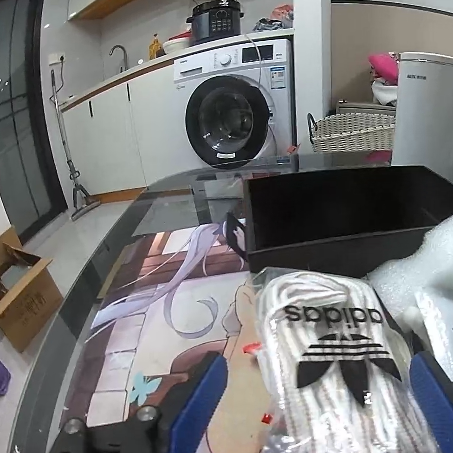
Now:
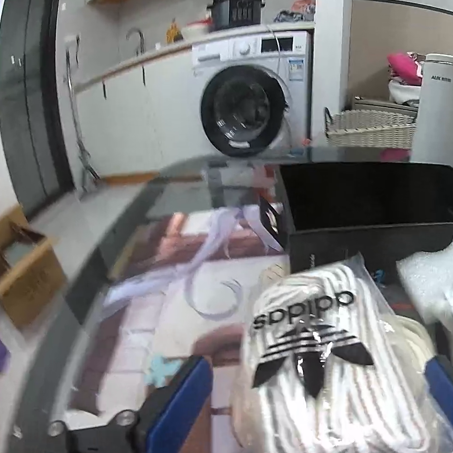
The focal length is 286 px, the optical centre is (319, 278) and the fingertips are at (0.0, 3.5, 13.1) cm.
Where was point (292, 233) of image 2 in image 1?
[251, 252]
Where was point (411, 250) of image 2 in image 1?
[381, 259]
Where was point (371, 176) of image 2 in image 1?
[340, 184]
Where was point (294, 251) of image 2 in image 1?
[253, 270]
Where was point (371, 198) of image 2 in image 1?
[339, 207]
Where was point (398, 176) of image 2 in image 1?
[368, 182]
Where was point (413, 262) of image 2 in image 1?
[383, 271]
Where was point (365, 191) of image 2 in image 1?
[335, 200]
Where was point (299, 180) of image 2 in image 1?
[265, 195]
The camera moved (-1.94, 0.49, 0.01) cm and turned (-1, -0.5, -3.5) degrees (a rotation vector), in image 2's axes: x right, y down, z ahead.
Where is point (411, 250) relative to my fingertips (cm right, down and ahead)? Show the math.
In image 1: (381, 259)
Lens distortion: too large to triangulate
Depth by eye ≈ 16.1 cm
Right of the camera ≈ 5.4 cm
Down from the camera ≈ -1.7 cm
Offset = (right, down, depth) - fingertips = (5.4, -1.7, 16.1) - (0.0, 3.5, 13.1) = (5.4, -5.2, 3.0) cm
Between the fingers? no
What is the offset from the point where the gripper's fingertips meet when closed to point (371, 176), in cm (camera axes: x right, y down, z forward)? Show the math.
In image 1: (340, 184)
Lens distortion: too large to triangulate
Depth by eye ≈ 24.7 cm
Right of the camera ≈ 4.7 cm
Down from the camera ≈ -9.4 cm
Offset = (right, down, depth) - fingertips = (4.7, -9.4, 24.7) - (0.0, 3.5, 13.1) = (4.7, -12.9, 11.6) cm
Between the fingers? no
